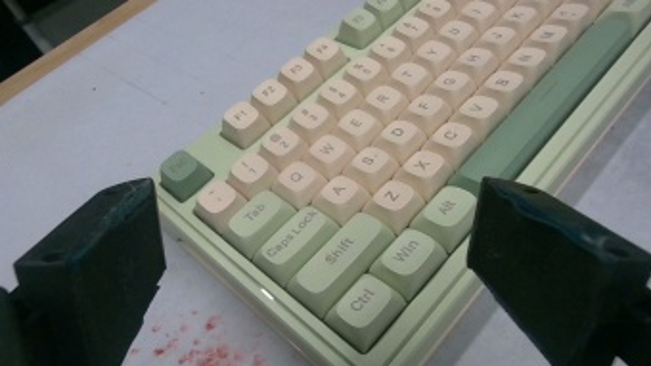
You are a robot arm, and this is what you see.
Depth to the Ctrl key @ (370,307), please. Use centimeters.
About 13.4 centimeters.
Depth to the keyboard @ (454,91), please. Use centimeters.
About 18.0 centimeters.
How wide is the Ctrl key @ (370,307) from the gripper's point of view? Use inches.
About 0.9 inches.
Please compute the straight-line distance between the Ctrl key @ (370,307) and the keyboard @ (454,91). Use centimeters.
About 10.7 centimeters.
